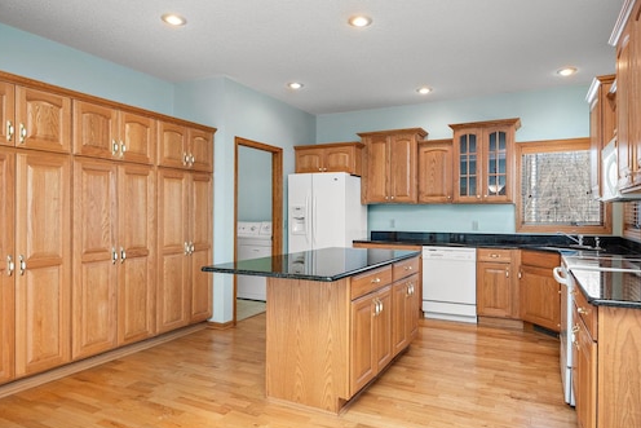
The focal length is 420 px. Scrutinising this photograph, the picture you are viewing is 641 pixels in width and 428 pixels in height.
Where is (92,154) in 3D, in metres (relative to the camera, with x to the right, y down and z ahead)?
(-1.80, -0.47, 3.38)

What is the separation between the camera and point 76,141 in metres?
3.28

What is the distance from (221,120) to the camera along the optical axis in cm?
453

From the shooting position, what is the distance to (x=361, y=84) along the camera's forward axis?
15.3 ft

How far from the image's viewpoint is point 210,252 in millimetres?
4526

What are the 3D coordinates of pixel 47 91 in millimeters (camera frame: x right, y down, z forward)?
(-1959, -885, 3080)

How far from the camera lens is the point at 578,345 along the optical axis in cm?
211

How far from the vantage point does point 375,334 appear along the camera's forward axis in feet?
9.51

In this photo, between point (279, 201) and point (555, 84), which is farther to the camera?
point (279, 201)

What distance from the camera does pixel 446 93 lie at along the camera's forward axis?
4971 mm

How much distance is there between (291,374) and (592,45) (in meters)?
3.57

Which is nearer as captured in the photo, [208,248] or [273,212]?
[208,248]

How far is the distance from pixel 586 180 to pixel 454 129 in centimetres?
157

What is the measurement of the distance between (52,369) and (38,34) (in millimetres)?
2629

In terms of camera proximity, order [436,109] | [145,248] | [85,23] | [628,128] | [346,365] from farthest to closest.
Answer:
[436,109], [145,248], [85,23], [346,365], [628,128]

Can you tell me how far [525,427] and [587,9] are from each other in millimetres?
2771

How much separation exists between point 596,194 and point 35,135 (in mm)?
4317

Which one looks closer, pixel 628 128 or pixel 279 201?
pixel 628 128

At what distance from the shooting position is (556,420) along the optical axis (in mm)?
2433

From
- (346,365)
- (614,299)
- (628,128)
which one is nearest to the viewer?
(614,299)

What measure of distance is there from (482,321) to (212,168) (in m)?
3.41

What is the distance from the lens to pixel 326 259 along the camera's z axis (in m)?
3.00

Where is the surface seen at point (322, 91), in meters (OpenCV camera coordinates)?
(0.03, -1.46, 4.95)
